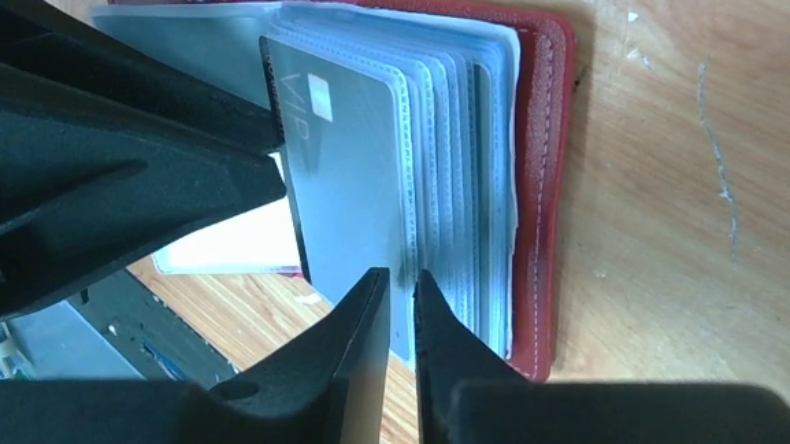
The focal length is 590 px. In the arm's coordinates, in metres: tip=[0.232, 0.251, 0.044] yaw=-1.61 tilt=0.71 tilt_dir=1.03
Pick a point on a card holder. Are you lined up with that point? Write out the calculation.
Card holder: pixel (541, 26)
Going straight down, the gripper lands at: (407, 275)
Error right in the image: about 0.022 m
Error up in the image: about 0.063 m
Image right, in the arm's axes = (cos(yaw), sin(yaw)) = (cos(-1.61), sin(-1.61)) = (-0.039, -0.999)
Image up, in the arm's axes = (-sin(yaw), cos(yaw)) = (0.999, -0.039)
Move = error right * image right + error up * image up = 0.022 * (-0.039, -0.999) + 0.063 * (0.999, -0.039) = (0.062, -0.024) m
Goal = tip + move = (0.232, 0.251) + (0.062, -0.024) = (0.294, 0.227) m
Length of the move = sqrt(0.062^2 + (-0.024)^2) = 0.066 m
Lined up (within 0.02 m)? 0.066 >= 0.02, so no
